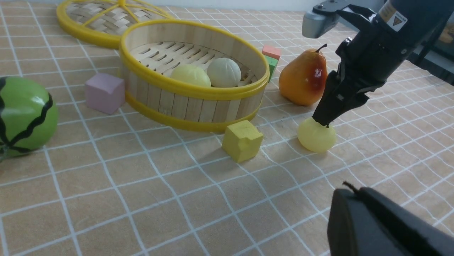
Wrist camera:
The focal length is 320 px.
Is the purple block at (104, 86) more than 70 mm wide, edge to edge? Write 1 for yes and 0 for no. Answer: 0
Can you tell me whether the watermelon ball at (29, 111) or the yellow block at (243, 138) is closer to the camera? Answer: The watermelon ball.
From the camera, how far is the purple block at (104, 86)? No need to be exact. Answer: Roughly 395 mm from the viewpoint.
